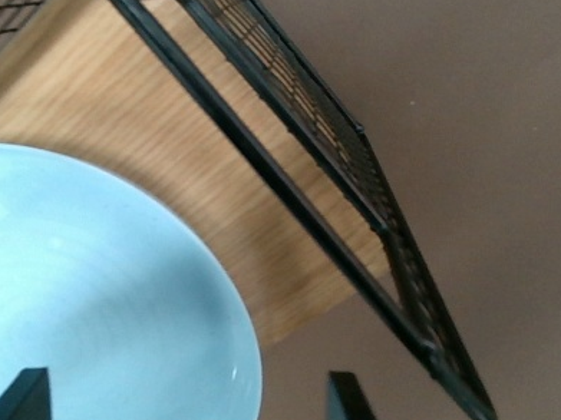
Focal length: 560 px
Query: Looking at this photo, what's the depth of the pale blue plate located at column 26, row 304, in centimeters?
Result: 21.6 centimetres
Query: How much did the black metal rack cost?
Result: The photo can't show what it cost.
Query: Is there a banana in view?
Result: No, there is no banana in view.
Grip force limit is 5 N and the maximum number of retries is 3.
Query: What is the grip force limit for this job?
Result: 5 N
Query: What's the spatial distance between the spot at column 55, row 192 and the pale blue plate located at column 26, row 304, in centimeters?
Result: 5.4 centimetres
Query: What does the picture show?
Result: A round, pale blue dish sits beside a black wire-sided holder with a wooden base, with dark gripper tips at the bottom edge.
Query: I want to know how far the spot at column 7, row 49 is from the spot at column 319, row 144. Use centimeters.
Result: 11.8 centimetres
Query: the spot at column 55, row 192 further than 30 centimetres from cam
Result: No
